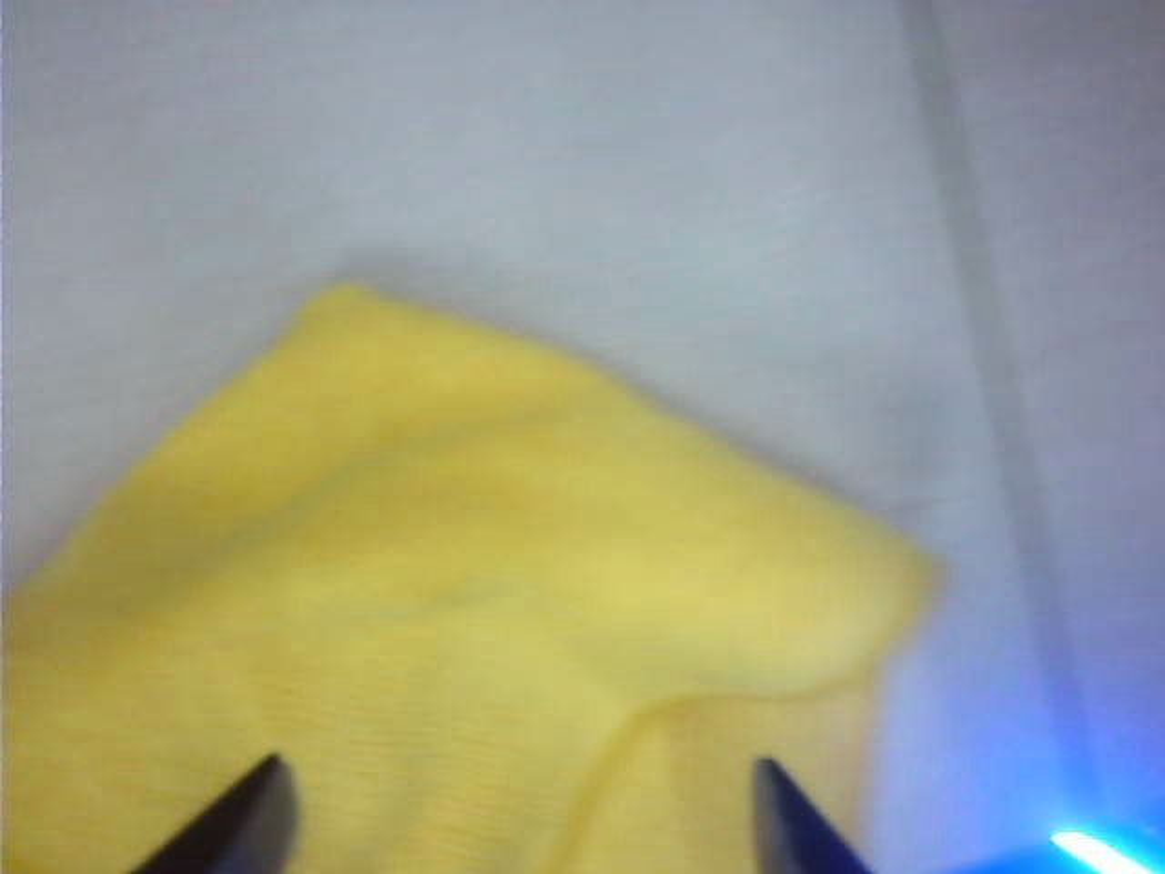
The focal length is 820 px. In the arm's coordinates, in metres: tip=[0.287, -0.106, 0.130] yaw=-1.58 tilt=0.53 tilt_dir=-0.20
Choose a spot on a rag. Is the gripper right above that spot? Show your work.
Rag: at (510, 565)
Spot straight below the gripper: (511, 603)
Gap right in the picture: about -0.001 m
Gap up in the picture: about 0.009 m
Picture right, in the arm's axes = (cos(yaw), sin(yaw)) = (cos(-1.58), sin(-1.58)) = (-0.009, -1.000)
Picture up, in the arm's axes = (-sin(yaw), cos(yaw)) = (1.000, -0.009)
Move = gap right * picture right + gap up * picture up = -0.001 * (-0.009, -1.000) + 0.009 * (1.000, -0.009) = (0.009, 0.001) m
Target = tip + move = (0.287, -0.106) + (0.009, 0.001) = (0.296, -0.105) m
Length of the move = sqrt(0.009^2 + 0.001^2) = 0.009 m
Lined up (within 0.02 m)? 0.009 < 0.02, so yes
